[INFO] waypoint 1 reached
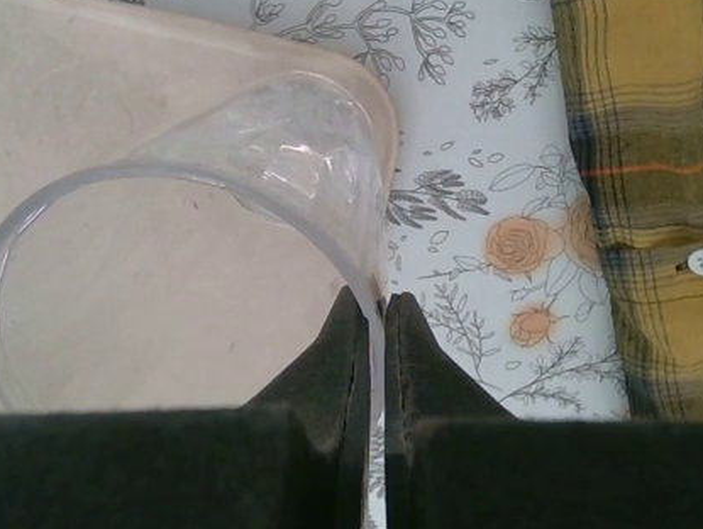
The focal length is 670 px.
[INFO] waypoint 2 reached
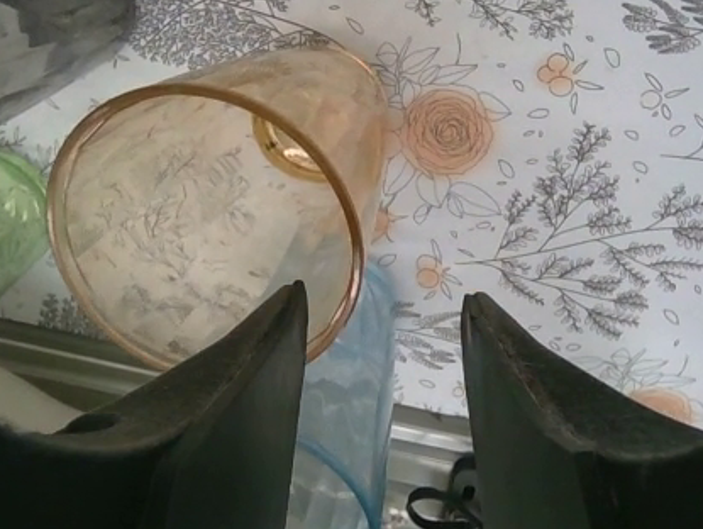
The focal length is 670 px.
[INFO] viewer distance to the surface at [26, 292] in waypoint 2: 37 centimetres
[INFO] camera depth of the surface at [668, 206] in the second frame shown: 28 centimetres
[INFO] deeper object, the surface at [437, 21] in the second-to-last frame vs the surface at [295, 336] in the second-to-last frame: the surface at [295, 336] in the second-to-last frame
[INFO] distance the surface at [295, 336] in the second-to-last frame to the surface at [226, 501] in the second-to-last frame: 27 centimetres
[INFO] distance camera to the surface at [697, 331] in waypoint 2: 31 centimetres
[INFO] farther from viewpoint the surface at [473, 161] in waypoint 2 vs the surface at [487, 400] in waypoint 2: the surface at [473, 161] in waypoint 2
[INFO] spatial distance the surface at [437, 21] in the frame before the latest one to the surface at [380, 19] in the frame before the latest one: 2 centimetres
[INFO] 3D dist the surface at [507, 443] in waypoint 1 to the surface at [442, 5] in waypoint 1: 26 centimetres
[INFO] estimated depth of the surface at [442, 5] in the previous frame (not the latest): 26 centimetres
